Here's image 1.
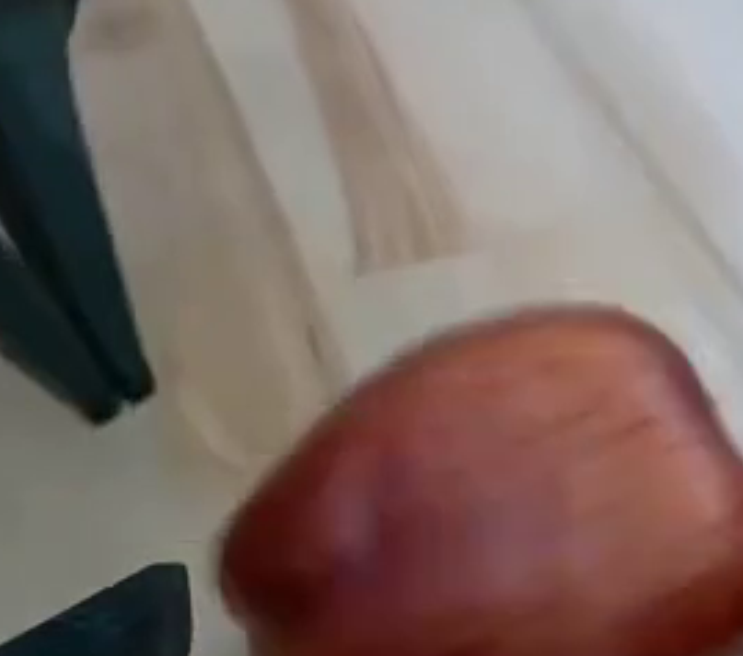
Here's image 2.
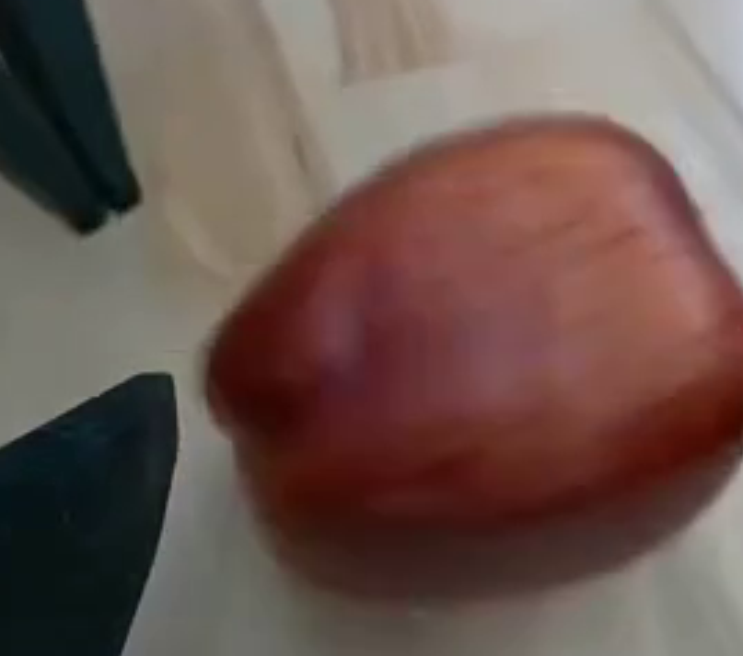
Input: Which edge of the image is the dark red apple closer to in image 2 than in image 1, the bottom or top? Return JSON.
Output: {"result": "top"}
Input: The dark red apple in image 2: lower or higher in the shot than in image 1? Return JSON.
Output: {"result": "higher"}
